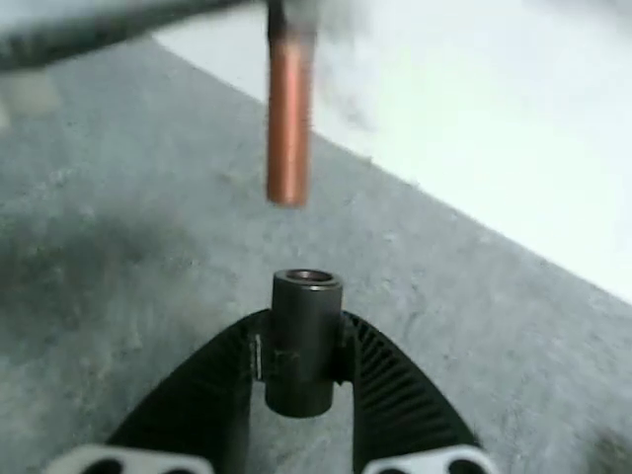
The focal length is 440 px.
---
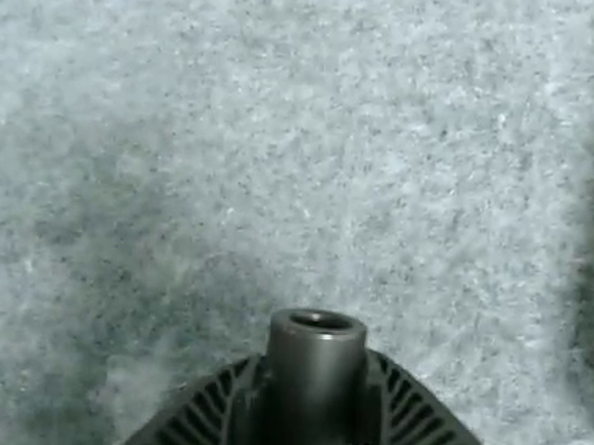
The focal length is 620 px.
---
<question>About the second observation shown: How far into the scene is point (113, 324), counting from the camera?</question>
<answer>188mm.</answer>
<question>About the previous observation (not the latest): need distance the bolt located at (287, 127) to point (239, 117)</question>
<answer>434mm.</answer>
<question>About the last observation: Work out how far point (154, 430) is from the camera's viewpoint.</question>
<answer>99mm.</answer>
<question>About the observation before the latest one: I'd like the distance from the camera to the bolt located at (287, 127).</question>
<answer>100mm.</answer>
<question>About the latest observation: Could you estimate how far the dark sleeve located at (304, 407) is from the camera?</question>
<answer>114mm.</answer>
